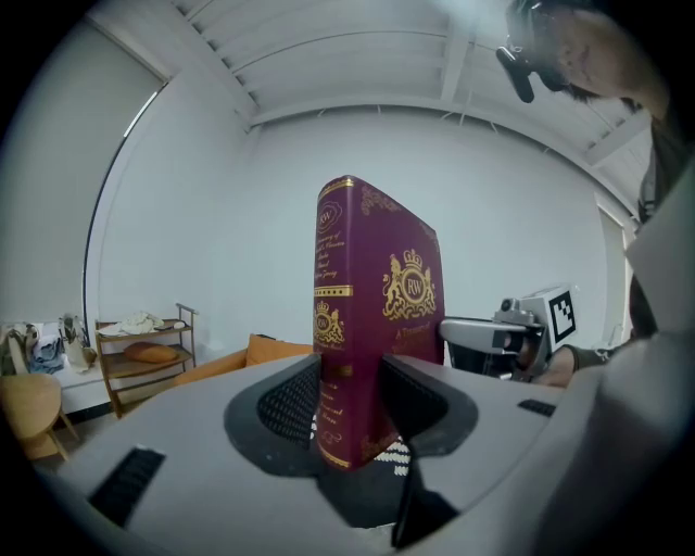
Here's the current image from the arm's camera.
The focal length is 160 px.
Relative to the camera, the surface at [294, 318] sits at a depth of 1.112 meters.
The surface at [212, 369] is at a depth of 0.736 meters.
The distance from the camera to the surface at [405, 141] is 1.044 meters.
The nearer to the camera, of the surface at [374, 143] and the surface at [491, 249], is the surface at [491, 249].
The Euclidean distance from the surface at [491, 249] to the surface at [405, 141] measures 1.037 meters.
